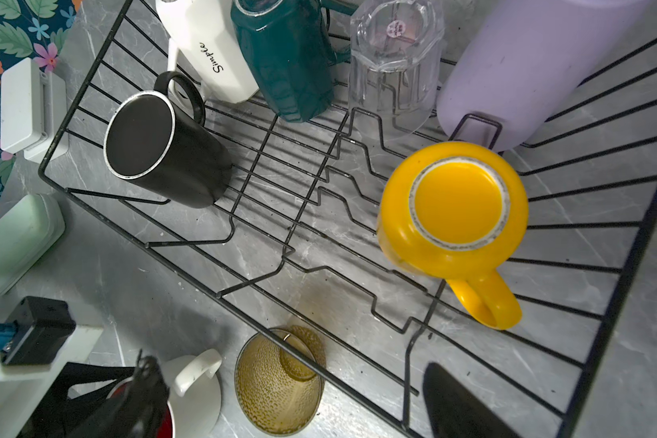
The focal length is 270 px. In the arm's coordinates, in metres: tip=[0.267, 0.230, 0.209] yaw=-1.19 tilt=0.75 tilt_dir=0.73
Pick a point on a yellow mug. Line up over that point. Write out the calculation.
Yellow mug: pixel (458, 203)
Going straight down, the gripper lands at: (348, 319)
Offset right in the picture: about 0.079 m
Offset up in the picture: about 0.073 m
Picture right, in the arm's axes = (cos(yaw), sin(yaw)) = (cos(-1.19), sin(-1.19)) = (0.372, -0.928)
Picture up, in the arm's axes = (-sin(yaw), cos(yaw)) = (0.928, 0.372)
Move = offset right * picture right + offset up * picture up = 0.079 * (0.372, -0.928) + 0.073 * (0.928, 0.372) = (0.097, -0.046) m
Goal = tip + move = (0.267, 0.230) + (0.097, -0.046) = (0.364, 0.184) m
Length of the move = sqrt(0.097^2 + (-0.046)^2) = 0.107 m
Lined up before the move (within 0.02 m)? 0.107 >= 0.02, so no
